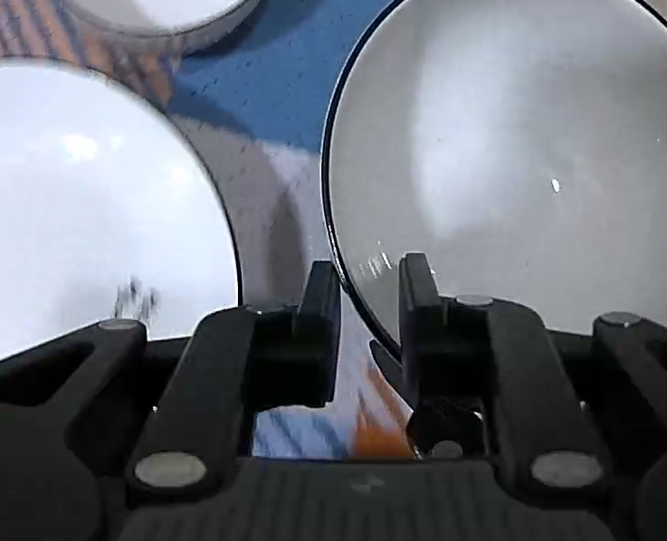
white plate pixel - column 13, row 211
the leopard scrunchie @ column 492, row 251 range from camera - not in view
